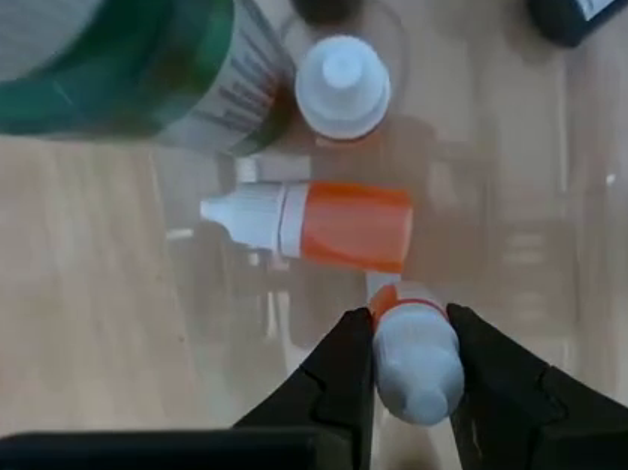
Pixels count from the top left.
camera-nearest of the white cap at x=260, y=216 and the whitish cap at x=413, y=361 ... the whitish cap
